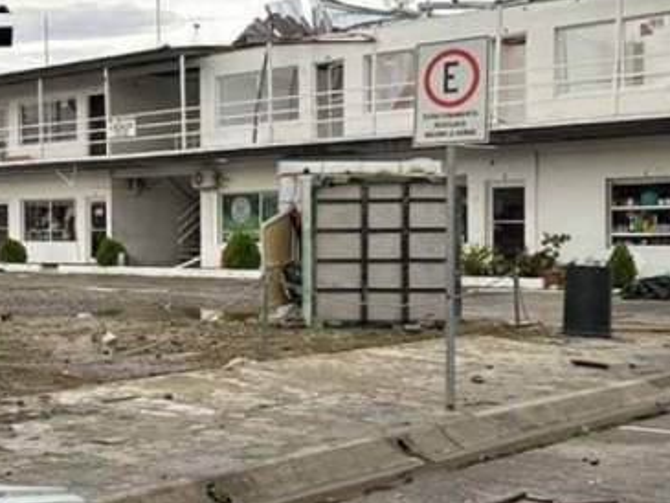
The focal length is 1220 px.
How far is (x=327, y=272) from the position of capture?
57.0 feet

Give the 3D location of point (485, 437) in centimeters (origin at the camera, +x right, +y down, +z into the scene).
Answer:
(115, 145, 972)

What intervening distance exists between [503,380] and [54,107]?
3116 cm

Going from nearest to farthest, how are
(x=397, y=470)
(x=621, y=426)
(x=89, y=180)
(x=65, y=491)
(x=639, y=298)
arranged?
1. (x=65, y=491)
2. (x=397, y=470)
3. (x=621, y=426)
4. (x=639, y=298)
5. (x=89, y=180)

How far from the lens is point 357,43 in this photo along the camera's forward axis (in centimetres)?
3264

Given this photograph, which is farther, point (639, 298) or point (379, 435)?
point (639, 298)

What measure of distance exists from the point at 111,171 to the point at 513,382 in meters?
27.0

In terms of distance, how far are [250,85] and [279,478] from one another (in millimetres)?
28402

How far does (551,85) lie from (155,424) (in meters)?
21.3

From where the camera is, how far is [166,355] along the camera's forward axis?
14.6 metres

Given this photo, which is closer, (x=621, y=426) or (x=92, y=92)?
(x=621, y=426)

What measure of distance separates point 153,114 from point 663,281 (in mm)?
17240

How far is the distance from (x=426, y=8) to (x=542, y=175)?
25.1ft

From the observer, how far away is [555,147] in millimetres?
28837

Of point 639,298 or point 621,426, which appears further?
point 639,298

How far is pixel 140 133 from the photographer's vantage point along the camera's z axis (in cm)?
3835

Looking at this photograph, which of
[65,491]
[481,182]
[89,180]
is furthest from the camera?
[89,180]

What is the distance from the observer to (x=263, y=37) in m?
37.7

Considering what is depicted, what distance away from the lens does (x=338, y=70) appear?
33538 millimetres

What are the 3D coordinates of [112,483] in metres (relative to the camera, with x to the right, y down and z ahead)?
(-1.34, 1.40, 7.27)

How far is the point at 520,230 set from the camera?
97.5 ft

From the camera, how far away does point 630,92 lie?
27930mm

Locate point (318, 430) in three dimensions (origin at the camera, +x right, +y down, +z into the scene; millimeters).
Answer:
(-135, 1352, 9293)
